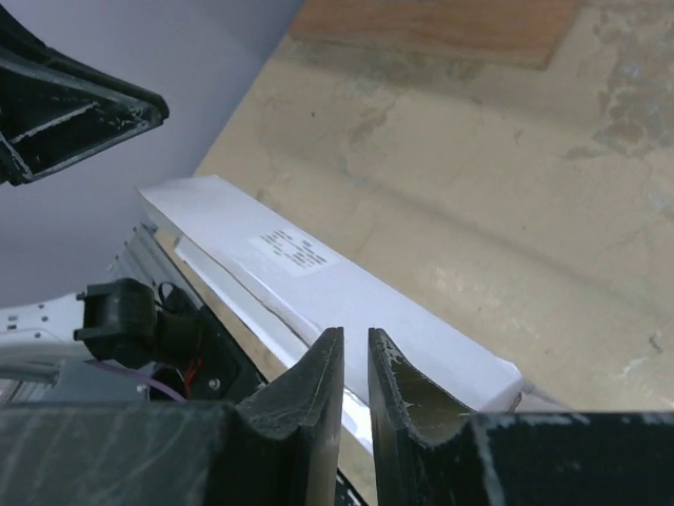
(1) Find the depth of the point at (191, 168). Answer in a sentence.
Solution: The point at (191, 168) sits 81.0cm from the camera.
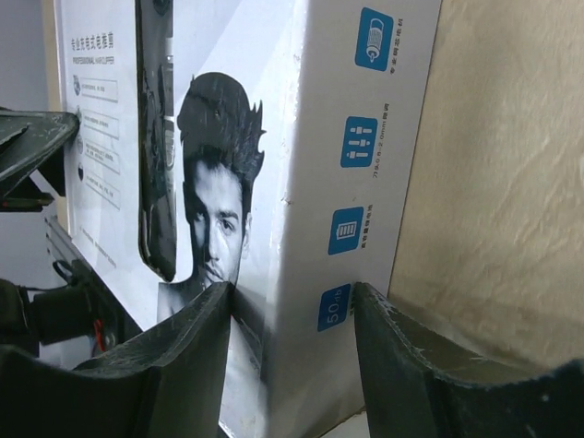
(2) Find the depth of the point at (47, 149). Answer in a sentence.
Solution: The point at (47, 149) sits 28.4cm from the camera.
